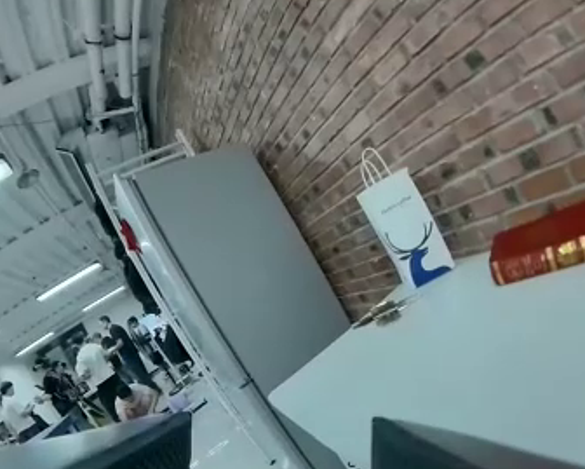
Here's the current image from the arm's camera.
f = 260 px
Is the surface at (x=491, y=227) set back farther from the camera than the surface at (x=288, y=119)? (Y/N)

N

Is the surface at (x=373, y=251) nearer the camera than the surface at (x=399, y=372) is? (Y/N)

N

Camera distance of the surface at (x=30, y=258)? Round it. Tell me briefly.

Roughly 271 cm.

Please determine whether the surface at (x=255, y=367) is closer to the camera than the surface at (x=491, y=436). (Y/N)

N

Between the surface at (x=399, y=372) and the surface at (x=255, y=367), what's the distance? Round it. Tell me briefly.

Around 58 cm.

